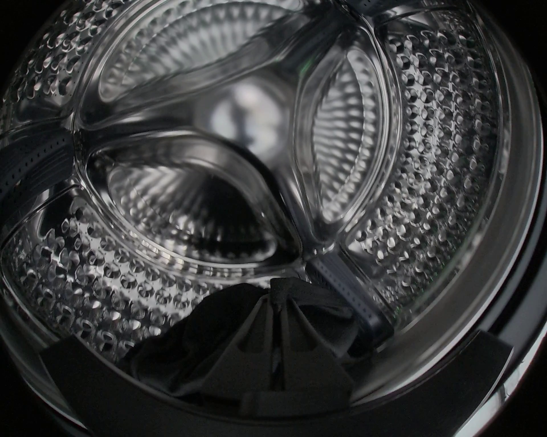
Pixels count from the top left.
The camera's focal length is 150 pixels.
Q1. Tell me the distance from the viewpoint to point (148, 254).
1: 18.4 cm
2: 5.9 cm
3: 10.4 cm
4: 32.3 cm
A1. 1: 18.4 cm

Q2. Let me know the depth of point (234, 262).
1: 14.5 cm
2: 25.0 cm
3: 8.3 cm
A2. 2: 25.0 cm

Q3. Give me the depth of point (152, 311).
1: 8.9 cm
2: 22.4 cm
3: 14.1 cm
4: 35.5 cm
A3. 3: 14.1 cm

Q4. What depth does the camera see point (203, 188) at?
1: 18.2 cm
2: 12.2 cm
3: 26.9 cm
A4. 1: 18.2 cm

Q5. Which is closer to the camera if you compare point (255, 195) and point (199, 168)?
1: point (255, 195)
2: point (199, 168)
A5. 2: point (199, 168)

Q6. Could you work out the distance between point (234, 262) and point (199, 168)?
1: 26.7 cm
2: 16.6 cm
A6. 2: 16.6 cm

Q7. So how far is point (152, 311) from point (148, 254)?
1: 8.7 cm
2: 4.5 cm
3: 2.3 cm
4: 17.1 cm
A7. 1: 8.7 cm

